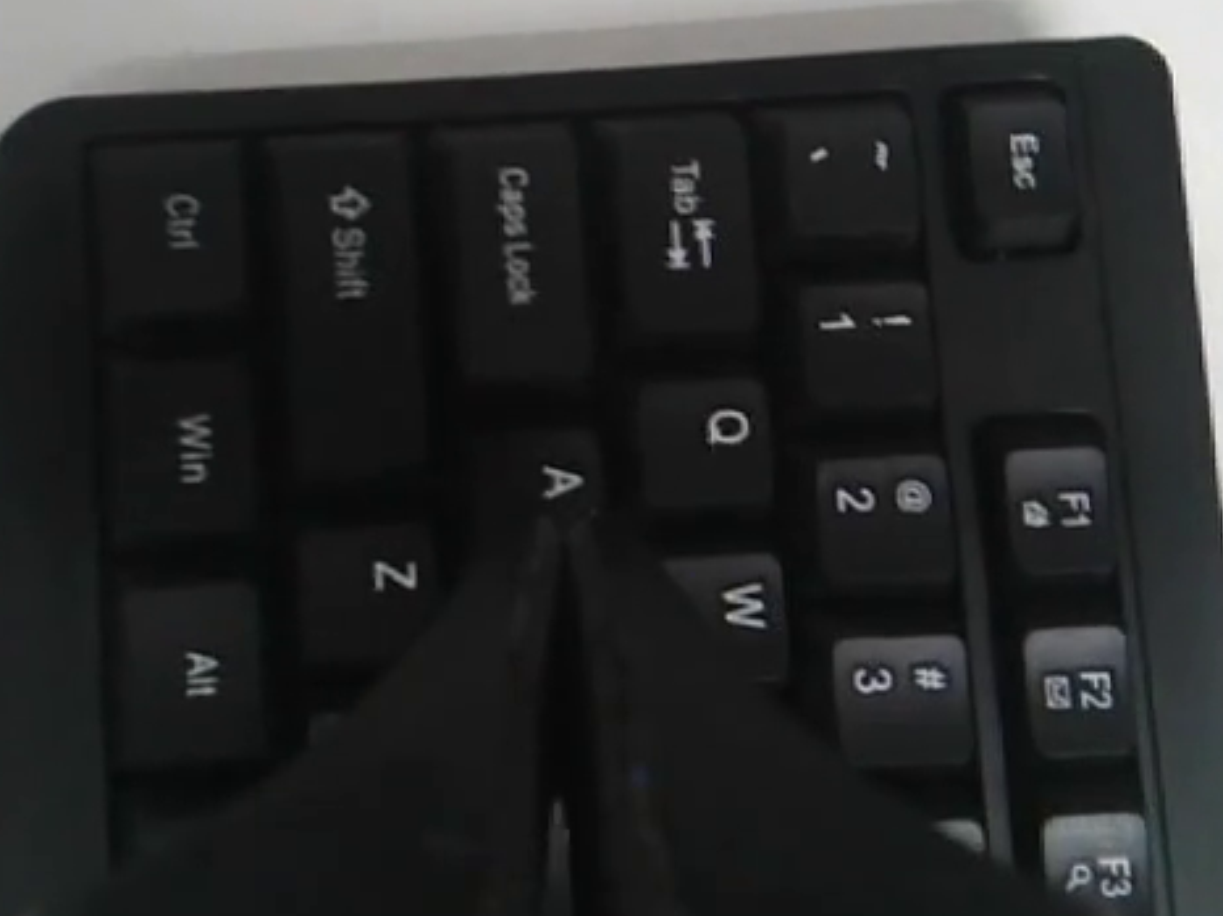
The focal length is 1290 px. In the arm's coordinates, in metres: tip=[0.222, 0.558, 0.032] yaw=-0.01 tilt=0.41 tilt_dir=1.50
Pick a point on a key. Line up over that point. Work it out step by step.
Key: at (555, 481)
Spot straight below the gripper: (543, 604)
Error right in the image ≈ 0.000 m
Error up in the image ≈ 0.016 m
Image right, in the arm's axes = (cos(yaw), sin(yaw)) = (cos(-0.01), sin(-0.01)) = (1.000, -0.010)
Image up, in the arm's axes = (-sin(yaw), cos(yaw)) = (0.010, 1.000)
Move = error right × image right + error up × image up = 0.000 × (1.000, -0.010) + 0.016 × (0.010, 1.000) = (0.000, 0.016) m
Target = tip + move = (0.222, 0.558) + (0.000, 0.016) = (0.222, 0.574) m
Distance to move = √(0.000² + 0.016²) = 0.016 m
Lined up before the move (within 0.02 m)? 0.016 < 0.02, so yes
